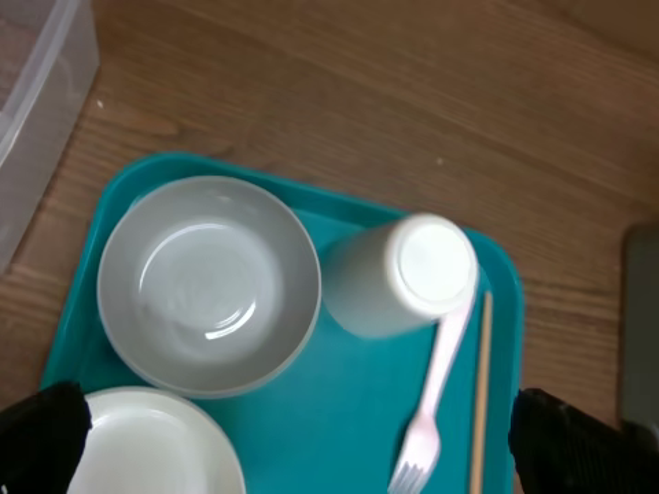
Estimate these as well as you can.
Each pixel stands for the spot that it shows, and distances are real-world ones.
Point (61, 54) to point (530, 364), how far? Tell me briefly. -> About 36.6 centimeters apart.
How far is point (61, 54) from where the picture was taken? Answer in a sentence. -> I'd say 19.7 centimeters.
Checking: how far is point (530, 364) from my camera right now? Tell me briefly. -> Maybe 35.2 centimeters.
Is point (45, 199) less than 20 centimeters from the camera? -> No.
Please verify whether the lens is less than 16 centimeters from point (444, 95). -> No.
Checking: how far is point (494, 319) from my camera right now? Tell me briefly. -> About 34.0 centimeters.
How far away does point (125, 184) sit from the point where this was shot? Tell me briefly. -> 26.6 centimeters.
